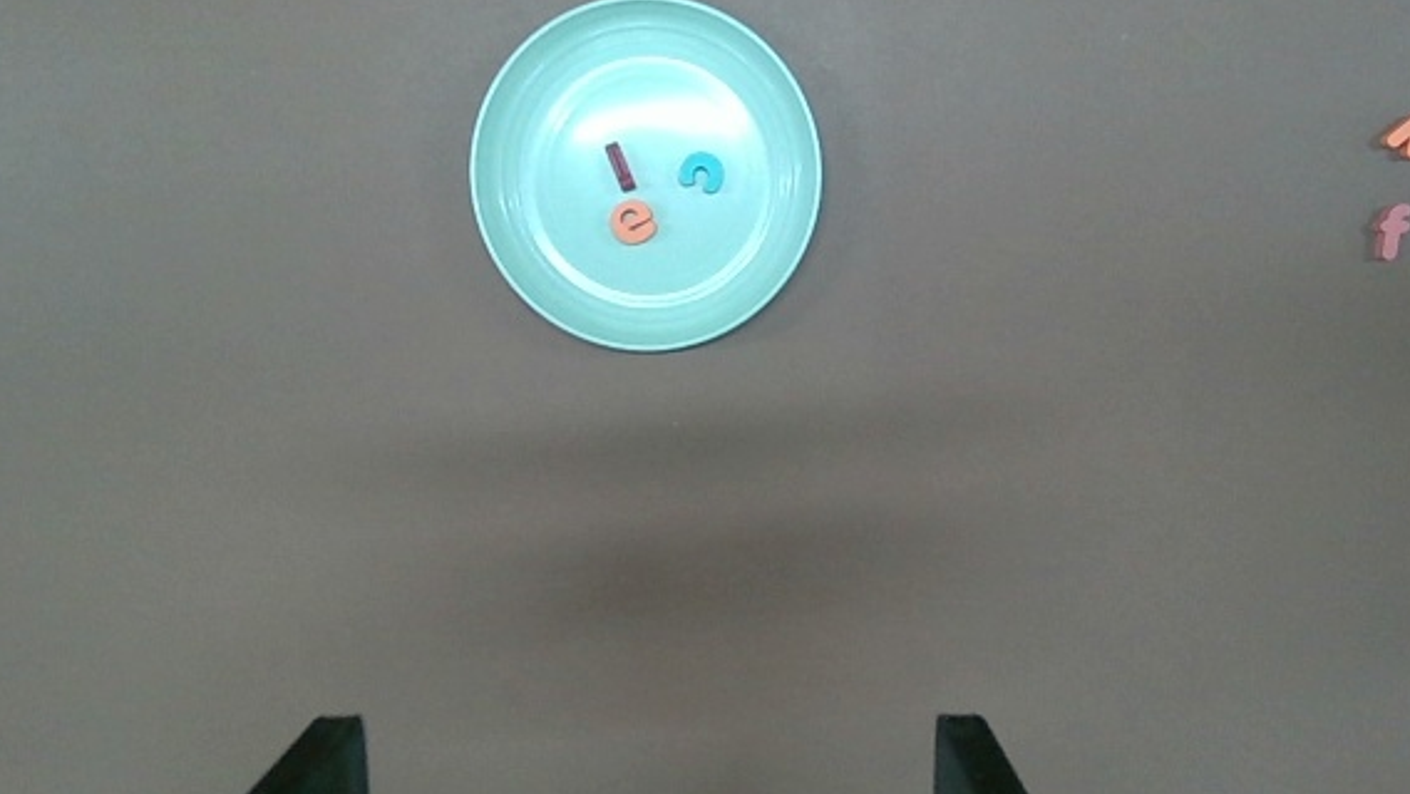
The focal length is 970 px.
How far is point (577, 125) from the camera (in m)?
0.555
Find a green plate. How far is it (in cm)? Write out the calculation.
Location: (584, 88)
Endpoints: (470, 173), (820, 173)
Apparent size = 820 - 470 = 350 px
Actual size ≈ 19.7 cm
Distance = focal length × actual size / apparent size = 970 × 19.7 / 350 = 54.6 cm
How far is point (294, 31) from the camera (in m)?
0.549
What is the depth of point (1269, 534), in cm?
60.6
